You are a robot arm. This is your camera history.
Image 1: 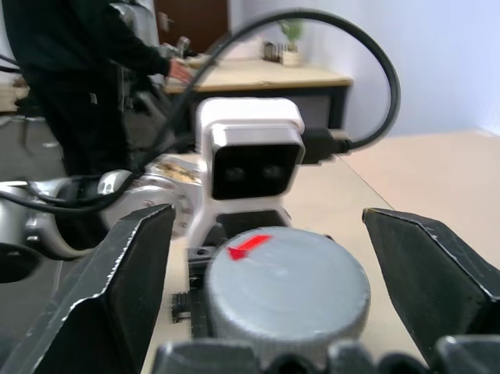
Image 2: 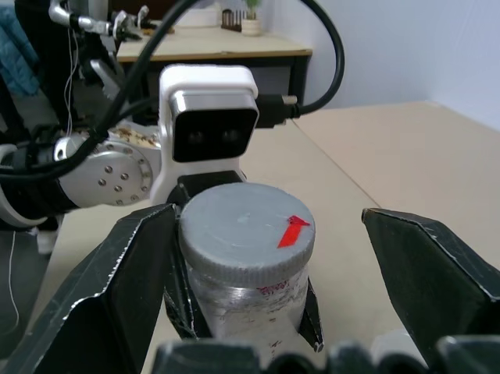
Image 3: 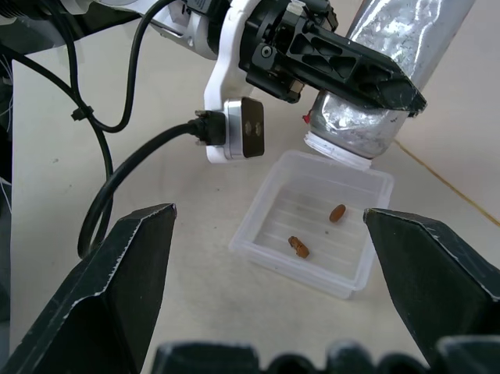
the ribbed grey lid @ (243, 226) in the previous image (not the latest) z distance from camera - 102 millimeters.
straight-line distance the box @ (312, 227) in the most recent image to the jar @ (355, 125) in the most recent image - 131 millimeters.
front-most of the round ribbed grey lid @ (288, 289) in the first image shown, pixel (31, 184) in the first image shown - The round ribbed grey lid @ (288, 289) in the first image shown.
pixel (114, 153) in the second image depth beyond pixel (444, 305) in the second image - 144 millimeters.
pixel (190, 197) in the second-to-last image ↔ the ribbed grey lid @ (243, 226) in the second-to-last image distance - 60 millimeters.
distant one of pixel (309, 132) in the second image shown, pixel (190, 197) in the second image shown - Pixel (309, 132) in the second image shown.
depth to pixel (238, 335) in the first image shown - 76 millimeters.
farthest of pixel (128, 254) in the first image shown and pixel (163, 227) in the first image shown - Pixel (163, 227) in the first image shown.
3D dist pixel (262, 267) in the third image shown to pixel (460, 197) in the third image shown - 188 millimeters.
